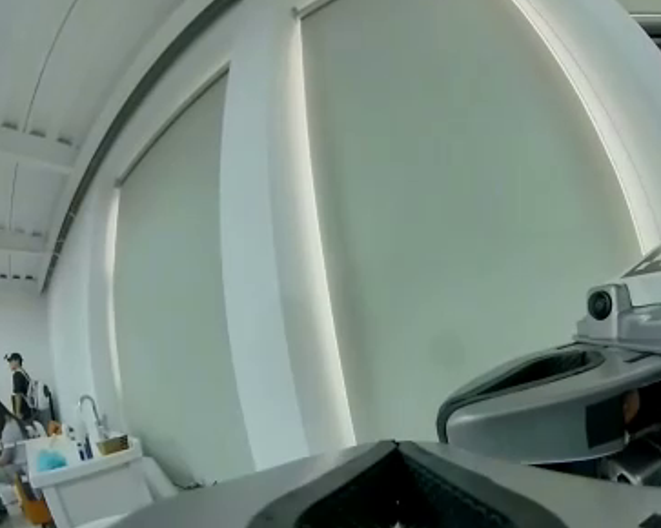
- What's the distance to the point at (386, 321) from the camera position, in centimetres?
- 62 centimetres
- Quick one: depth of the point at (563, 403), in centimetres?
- 6 centimetres
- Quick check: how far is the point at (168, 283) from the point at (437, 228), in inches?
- 46 inches
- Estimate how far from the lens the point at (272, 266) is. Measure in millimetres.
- 619 millimetres
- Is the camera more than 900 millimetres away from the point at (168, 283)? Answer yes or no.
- Yes
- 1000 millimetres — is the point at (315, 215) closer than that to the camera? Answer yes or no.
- Yes
